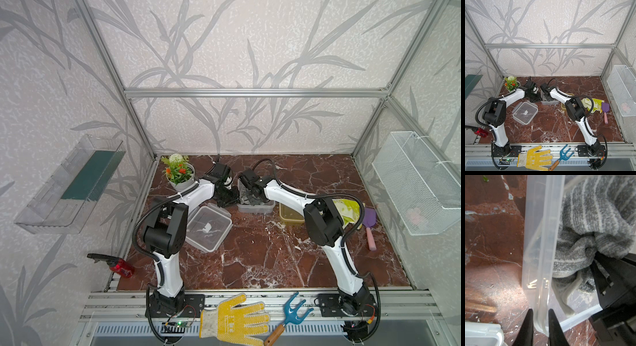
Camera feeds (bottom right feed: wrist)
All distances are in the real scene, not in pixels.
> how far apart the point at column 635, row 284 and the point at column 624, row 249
1.5 inches or so.
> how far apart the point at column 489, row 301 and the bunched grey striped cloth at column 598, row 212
6.2 inches or so.
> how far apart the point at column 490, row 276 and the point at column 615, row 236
5.8 inches or so.
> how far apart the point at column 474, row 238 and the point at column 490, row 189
2.0 inches or so.
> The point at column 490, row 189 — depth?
It's about 3.7 inches away.
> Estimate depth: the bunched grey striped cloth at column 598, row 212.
Roughly 3.6 inches.
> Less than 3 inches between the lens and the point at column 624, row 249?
no
